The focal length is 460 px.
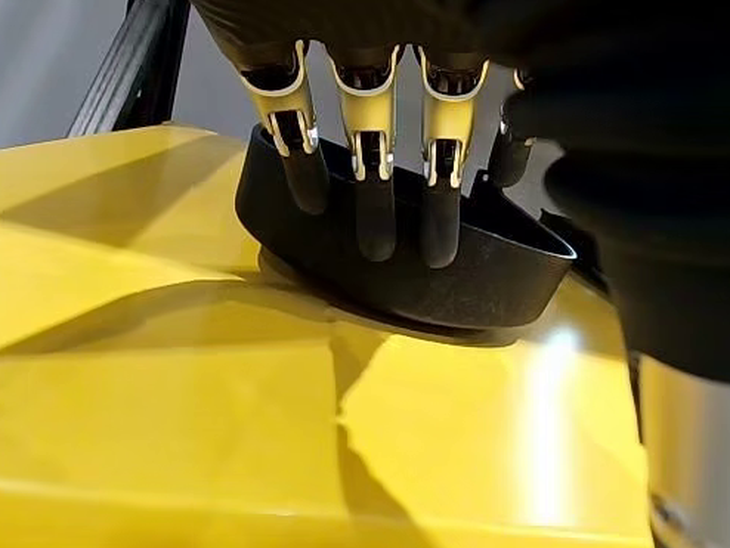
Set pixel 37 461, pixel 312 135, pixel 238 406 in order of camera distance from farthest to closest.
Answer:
pixel 312 135, pixel 238 406, pixel 37 461

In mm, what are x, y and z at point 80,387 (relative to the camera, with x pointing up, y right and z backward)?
(-23, -58, -98)

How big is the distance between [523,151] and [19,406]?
0.581 feet

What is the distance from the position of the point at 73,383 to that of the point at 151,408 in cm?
1.7

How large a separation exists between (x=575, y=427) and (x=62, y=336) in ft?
0.468

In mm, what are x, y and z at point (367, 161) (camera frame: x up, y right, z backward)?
(36, 1, -148)

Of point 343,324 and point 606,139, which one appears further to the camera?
point 343,324

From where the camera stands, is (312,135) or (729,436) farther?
(312,135)

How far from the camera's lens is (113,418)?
0.304 ft

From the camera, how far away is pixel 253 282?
17.5 cm

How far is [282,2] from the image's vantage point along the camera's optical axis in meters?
0.079

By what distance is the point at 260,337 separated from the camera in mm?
138

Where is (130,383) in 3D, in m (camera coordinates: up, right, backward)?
(-0.024, -0.051, -0.104)

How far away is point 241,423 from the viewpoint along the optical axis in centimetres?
10.1

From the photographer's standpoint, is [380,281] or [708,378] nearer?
[708,378]

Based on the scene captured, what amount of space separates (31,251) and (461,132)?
0.442 ft

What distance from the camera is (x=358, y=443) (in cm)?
10.5

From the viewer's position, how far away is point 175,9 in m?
0.483

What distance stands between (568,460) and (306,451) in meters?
0.072

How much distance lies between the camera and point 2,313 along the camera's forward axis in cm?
11.3

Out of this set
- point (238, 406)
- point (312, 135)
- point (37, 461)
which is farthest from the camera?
point (312, 135)

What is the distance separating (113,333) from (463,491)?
0.301 feet

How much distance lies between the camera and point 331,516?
0.086 m
